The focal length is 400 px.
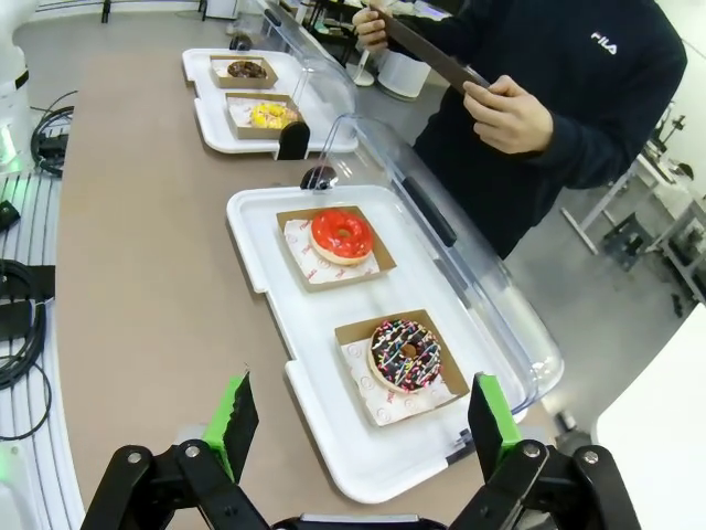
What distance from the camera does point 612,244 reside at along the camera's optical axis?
116.40 inches

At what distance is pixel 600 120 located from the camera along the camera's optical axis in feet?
1.773

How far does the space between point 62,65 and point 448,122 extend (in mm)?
2981

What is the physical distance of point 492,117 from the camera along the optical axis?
0.446m

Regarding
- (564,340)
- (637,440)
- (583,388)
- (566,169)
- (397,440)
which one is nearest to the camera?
(397,440)

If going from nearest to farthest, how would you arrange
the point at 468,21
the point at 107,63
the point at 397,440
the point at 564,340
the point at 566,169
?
1. the point at 397,440
2. the point at 566,169
3. the point at 468,21
4. the point at 107,63
5. the point at 564,340

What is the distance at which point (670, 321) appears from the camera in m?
2.769

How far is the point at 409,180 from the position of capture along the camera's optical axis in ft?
1.366

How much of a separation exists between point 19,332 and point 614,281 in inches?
136.39

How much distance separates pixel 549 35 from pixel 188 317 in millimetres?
710

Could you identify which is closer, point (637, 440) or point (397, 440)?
point (397, 440)

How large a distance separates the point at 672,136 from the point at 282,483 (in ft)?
16.499

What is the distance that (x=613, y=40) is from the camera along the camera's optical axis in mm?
472

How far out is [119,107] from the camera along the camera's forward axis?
0.646 metres

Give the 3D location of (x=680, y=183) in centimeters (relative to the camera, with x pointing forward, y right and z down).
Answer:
(243.0, 267.3, -74.7)

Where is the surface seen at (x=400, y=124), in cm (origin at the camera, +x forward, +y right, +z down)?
(298.0, 37.2, -118.3)

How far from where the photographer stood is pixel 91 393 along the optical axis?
0.350m

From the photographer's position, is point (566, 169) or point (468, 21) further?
point (468, 21)

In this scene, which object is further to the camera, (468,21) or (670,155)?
(670,155)

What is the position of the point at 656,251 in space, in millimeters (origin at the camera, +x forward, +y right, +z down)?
(3567, 3396, -267)

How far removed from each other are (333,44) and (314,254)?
10.029ft

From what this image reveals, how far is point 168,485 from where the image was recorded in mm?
86

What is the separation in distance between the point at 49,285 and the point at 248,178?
1.275 feet
